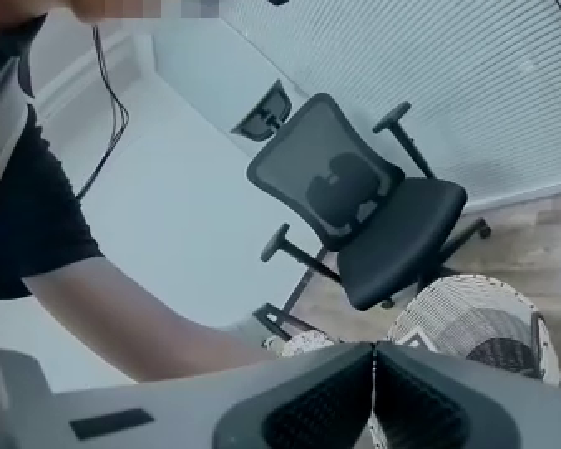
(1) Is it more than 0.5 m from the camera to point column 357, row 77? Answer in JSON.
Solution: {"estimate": true}
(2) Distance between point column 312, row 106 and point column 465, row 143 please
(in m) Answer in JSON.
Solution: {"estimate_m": 0.719}
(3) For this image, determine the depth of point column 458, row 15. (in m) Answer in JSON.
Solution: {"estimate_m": 0.500}
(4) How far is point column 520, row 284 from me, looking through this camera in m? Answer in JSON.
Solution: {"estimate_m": 0.606}
